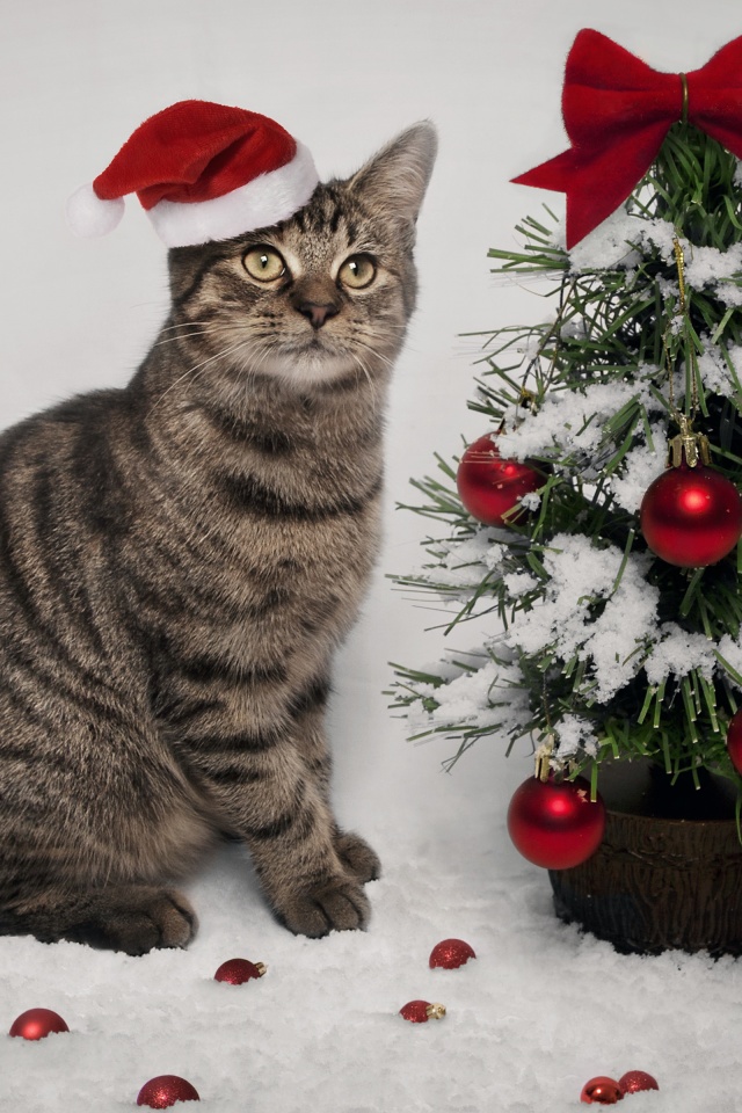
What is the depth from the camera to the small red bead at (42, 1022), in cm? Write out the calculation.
Edge pixels: (9, 1035), (63, 1019)
Physical size parallel to the image plane ≈ 2.1 cm
Size in pixels = √((63 - 9)² + (1035 - 1019)²) = 56 px
Focal length ≈ 2320 px
Depth = focal length · physical size / size in pixels = 2320 · 2.1 / 56 = 87.0 cm
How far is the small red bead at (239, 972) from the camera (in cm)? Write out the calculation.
Edge pixels: (217, 969), (264, 974)
Physical size parallel to the image plane ≈ 1.9 cm
Size in pixels = √((264 - 217)² + (974 - 969)²) = 47 px
Depth = focal length · physical size / size in pixels = 2320 · 1.9 / 47 = 93.8 cm
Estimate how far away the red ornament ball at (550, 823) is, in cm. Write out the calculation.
Edge pixels: (507, 823), (605, 823)
Physical size parallel to the image plane ≈ 3.7 cm
Size in pixels = 605 - 507 = 98 px
Depth = focal length · physical size / size in pixels = 2320 · 3.7 / 98 = 87.6 cm
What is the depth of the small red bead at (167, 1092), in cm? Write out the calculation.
Edge pixels: (136, 1103), (195, 1088)
Physical size parallel to the image plane ≈ 2.2 cm
Size in pixels = √((195 - 136)² + (1103 - 1088)²) = 61 px
Depth = focal length · physical size / size in pixels = 2320 · 2.2 / 61 = 83.7 cm
